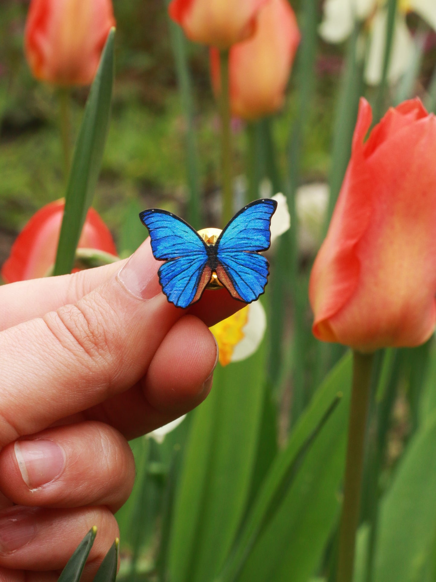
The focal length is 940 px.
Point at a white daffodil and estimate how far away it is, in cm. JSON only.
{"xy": [253, 314], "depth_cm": 27.2}
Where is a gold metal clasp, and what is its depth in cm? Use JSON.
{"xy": [210, 241], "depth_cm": 21.2}
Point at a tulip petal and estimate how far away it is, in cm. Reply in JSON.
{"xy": [342, 236], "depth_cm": 23.4}
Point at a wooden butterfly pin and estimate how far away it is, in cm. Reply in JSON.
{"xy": [211, 253], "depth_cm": 20.8}
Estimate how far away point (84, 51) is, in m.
0.400
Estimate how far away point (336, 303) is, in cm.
23.5
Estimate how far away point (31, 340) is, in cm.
21.6
